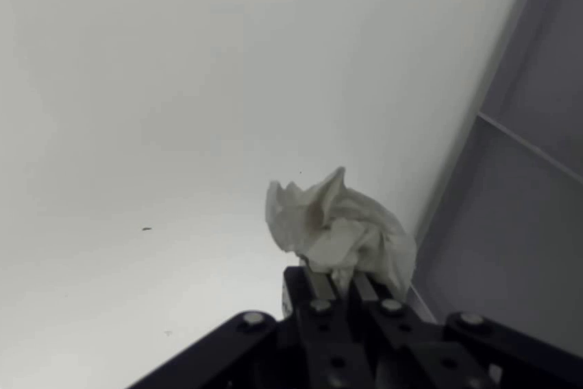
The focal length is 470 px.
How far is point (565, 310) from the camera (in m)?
0.291
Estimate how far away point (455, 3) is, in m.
0.327
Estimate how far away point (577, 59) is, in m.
0.296
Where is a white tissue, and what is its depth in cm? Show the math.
Location: (354, 232)
Edge pixels: (311, 268), (375, 201)
Size in the image = √((375 - 311)² + (268 - 201)²) = 93 px
Physical size ≈ 3.1 cm
Distance from the camera = focal length × physical size / size in the image = 470 × 3.1 / 93 = 15.7 cm
